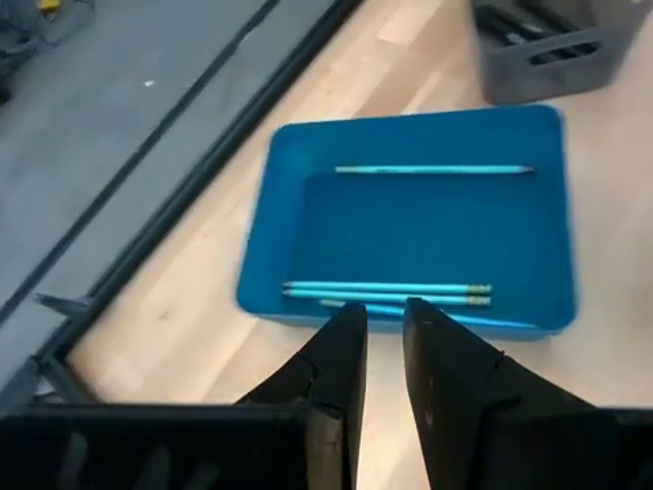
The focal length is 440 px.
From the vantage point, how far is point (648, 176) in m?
0.365

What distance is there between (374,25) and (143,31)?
2183 millimetres

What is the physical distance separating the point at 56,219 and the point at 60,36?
1.310m

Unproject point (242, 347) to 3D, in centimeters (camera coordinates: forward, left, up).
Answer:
(41.5, 7.8, -9.7)

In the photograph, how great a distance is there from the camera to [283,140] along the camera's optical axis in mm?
433

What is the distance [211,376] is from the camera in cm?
41.3

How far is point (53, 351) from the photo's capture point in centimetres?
46.0

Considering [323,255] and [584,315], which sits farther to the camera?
[323,255]

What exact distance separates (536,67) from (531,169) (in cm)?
9.2

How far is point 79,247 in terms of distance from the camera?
178.0 cm

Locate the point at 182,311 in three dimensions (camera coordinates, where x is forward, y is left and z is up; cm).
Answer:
(45.2, 14.6, -6.7)

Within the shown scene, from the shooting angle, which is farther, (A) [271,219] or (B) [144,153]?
(B) [144,153]

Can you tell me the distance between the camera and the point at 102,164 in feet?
6.404

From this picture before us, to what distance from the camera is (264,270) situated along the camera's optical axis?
1.310ft

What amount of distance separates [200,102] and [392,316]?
5.890 ft

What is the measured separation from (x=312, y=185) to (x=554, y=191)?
0.232 metres

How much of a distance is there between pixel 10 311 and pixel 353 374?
6.912 feet

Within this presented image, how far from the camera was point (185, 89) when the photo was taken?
199.5cm

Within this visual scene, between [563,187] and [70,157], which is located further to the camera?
[70,157]

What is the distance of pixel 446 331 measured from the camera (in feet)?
0.280

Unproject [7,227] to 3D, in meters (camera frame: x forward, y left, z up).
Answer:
(1.964, 1.406, 0.075)

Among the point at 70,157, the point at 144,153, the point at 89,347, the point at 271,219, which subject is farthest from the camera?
the point at 70,157

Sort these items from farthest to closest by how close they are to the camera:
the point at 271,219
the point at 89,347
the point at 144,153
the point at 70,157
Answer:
the point at 70,157, the point at 144,153, the point at 89,347, the point at 271,219
